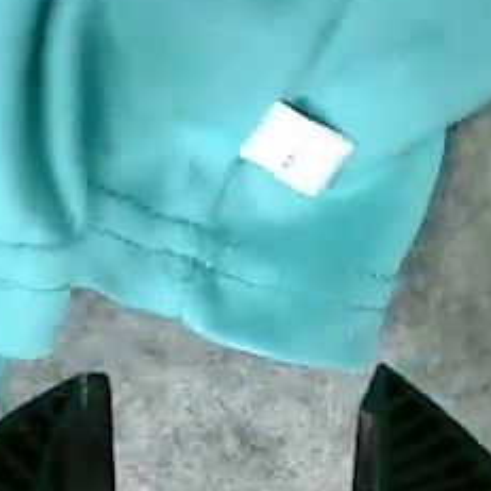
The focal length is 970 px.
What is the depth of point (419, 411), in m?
0.12
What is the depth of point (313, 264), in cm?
17.3
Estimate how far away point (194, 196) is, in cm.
17.0
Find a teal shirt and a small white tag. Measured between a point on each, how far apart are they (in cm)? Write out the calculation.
Teal shirt: pixel (24, 3), depth ~ 14.4 cm
Small white tag: pixel (294, 149), depth ~ 16.6 cm
Offset across the image ~ 4.8 cm
Depth offset = 16.6 - 14.4 = 2.2 cm
Straight-line distance = sqrt(offset across the image**2 + depth offset**2) = sqrt(4.8**2 + 2.2**2) = 5.3 cm
